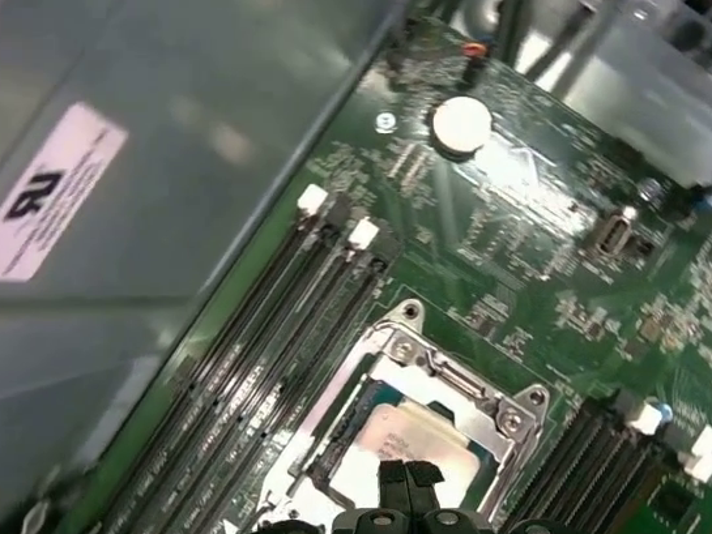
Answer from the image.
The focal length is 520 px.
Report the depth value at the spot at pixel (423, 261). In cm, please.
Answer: I'd say 18.9 centimeters.
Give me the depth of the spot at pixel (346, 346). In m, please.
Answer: It's about 0.186 meters away.
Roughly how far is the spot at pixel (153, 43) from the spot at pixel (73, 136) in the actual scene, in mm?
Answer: Looks like 18 millimeters.
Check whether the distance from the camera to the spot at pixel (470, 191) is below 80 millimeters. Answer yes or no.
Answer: no
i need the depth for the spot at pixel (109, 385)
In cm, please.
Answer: 16.7 centimeters, roughly.
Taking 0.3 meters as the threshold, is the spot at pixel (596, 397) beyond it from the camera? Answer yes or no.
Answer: no
